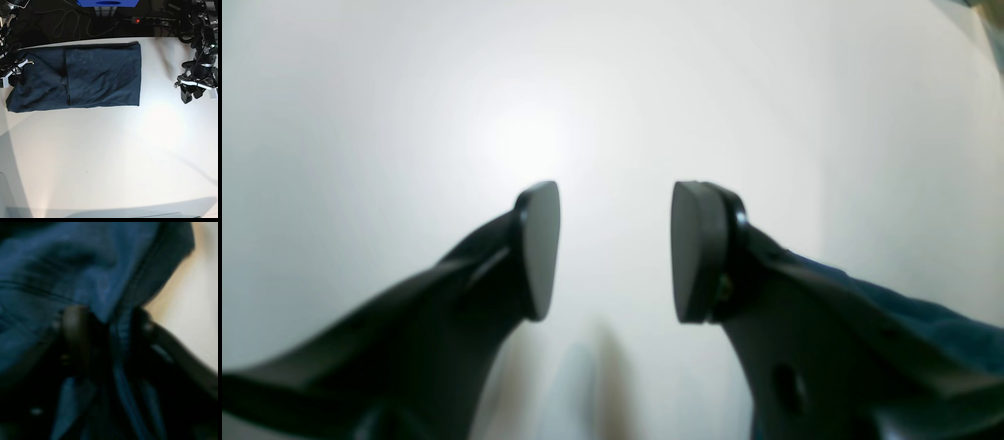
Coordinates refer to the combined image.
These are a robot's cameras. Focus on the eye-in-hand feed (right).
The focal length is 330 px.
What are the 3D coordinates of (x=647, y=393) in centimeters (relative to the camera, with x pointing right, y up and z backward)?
(1.5, -9.2, -18.0)

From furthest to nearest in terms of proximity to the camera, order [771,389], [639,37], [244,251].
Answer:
1. [639,37]
2. [244,251]
3. [771,389]

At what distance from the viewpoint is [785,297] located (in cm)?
6.9

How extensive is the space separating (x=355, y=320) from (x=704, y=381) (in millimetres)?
180

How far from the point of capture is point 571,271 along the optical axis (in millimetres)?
186

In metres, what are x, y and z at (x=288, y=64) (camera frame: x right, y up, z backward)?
(-0.174, 0.084, -0.170)

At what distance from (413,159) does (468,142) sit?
0.098 feet

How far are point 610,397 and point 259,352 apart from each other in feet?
0.51

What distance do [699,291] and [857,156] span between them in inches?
11.26

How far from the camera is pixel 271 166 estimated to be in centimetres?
15.6

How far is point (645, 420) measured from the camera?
0.17m

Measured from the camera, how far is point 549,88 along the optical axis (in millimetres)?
214

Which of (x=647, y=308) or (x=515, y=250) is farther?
(x=647, y=308)

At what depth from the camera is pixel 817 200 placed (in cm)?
25.8

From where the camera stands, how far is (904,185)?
29.6 cm

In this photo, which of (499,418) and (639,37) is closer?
(499,418)

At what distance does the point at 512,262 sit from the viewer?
0.08 meters
